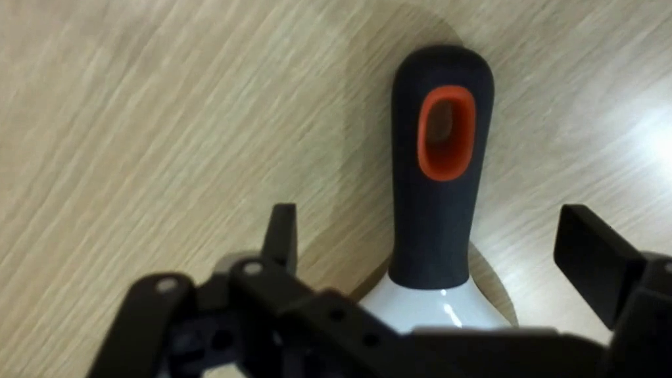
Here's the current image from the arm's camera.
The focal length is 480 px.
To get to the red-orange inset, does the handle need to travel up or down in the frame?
down
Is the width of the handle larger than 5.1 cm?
no
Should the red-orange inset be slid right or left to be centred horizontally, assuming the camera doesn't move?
left
